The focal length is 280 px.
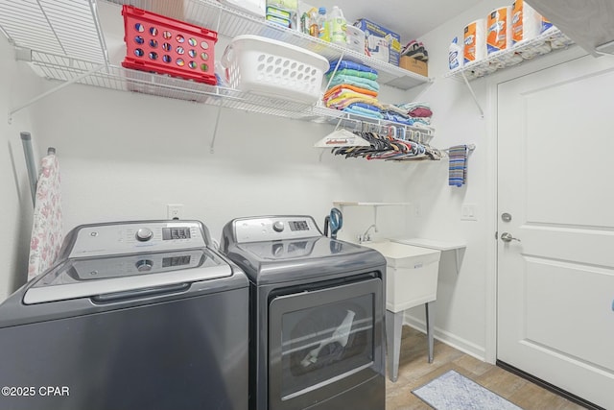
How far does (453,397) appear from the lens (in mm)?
1726

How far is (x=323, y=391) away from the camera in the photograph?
1182 millimetres

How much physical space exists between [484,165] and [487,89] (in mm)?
577

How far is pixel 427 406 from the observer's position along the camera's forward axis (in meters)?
1.66

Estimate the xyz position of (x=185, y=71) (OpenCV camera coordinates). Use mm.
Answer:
(-567, -623, 1285)

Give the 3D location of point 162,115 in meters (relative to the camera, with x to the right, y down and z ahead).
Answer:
(-0.85, -0.53, 1.62)

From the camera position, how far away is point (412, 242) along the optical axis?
236cm

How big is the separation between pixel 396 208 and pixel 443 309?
98 cm

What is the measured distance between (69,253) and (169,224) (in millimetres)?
396

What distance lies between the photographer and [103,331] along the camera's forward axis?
0.76m

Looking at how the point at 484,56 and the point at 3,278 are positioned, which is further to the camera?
the point at 484,56

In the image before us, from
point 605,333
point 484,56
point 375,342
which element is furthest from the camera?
point 484,56

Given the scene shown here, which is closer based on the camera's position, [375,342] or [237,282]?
[237,282]

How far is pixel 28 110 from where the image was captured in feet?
3.96

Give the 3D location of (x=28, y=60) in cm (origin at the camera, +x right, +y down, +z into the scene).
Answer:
(-113, -59, 112)

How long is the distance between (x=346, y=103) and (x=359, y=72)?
0.30m

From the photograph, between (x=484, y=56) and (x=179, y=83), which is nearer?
(x=179, y=83)

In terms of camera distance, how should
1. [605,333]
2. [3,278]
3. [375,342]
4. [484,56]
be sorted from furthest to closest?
[484,56]
[605,333]
[375,342]
[3,278]

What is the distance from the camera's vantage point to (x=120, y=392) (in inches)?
31.0

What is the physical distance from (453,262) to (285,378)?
1.83 meters

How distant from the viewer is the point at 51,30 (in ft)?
3.39

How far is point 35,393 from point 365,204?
5.91 ft

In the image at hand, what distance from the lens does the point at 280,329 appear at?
1078mm
